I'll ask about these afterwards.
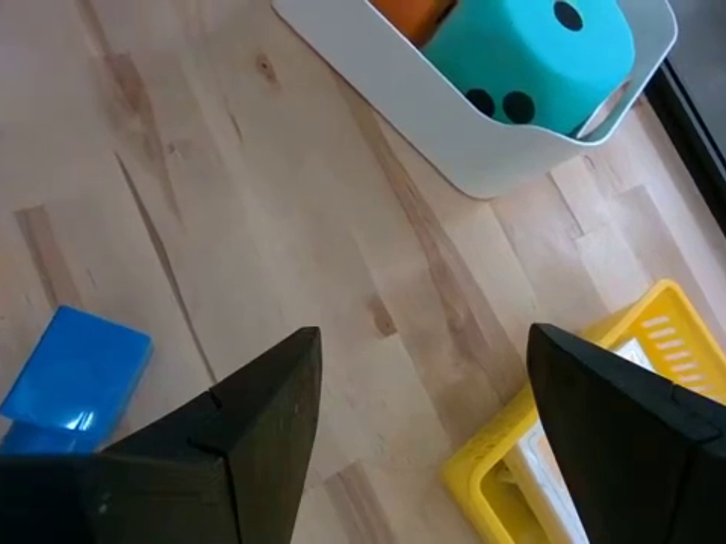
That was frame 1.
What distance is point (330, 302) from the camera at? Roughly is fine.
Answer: 237 mm
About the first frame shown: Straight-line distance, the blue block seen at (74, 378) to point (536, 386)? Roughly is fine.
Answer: 148 mm
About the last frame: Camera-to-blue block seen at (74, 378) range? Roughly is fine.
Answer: 168 mm
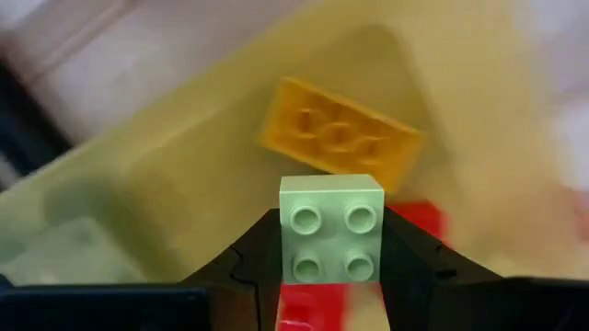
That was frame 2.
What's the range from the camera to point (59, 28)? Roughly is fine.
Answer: 146 mm
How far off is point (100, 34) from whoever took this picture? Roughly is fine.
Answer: 146 mm
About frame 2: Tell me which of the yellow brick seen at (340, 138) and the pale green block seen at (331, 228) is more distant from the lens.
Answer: the yellow brick
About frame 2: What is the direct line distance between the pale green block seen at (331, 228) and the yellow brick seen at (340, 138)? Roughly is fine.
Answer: 57 mm
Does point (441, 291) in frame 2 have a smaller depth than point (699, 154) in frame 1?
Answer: yes
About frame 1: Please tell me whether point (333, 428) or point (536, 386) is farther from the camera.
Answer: point (333, 428)
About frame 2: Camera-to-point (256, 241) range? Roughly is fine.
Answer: 78 mm
